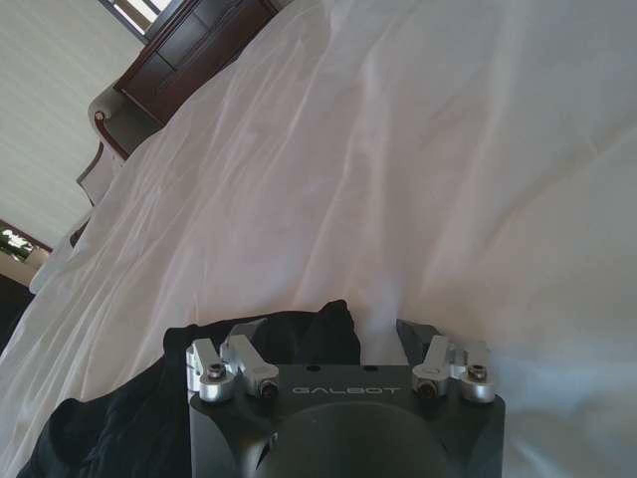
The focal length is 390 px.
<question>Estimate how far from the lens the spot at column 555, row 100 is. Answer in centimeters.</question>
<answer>20.1 cm.</answer>
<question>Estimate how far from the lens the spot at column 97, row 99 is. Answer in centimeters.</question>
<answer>250.0 cm.</answer>
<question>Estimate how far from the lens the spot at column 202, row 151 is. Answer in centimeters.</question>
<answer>67.5 cm.</answer>
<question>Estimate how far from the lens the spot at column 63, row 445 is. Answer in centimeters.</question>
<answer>33.3 cm.</answer>
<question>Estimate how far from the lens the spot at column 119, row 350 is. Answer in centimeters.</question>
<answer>38.7 cm.</answer>
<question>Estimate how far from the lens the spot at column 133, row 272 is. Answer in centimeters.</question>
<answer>49.5 cm.</answer>
